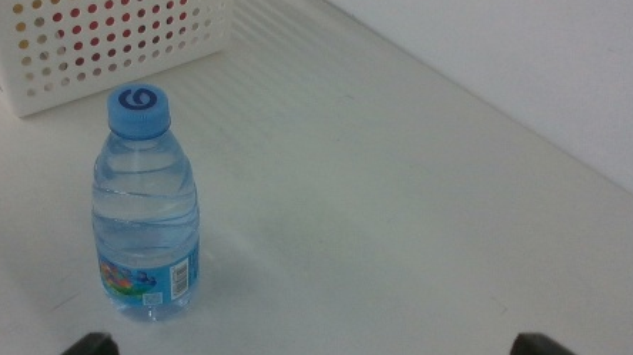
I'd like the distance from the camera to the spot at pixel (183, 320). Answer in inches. 17.3
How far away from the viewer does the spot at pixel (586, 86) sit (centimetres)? 60.6
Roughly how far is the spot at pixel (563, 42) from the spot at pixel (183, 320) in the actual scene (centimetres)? 42.0
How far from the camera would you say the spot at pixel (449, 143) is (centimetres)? 63.9
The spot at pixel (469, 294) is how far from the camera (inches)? 19.5
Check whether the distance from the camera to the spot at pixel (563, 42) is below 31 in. Yes
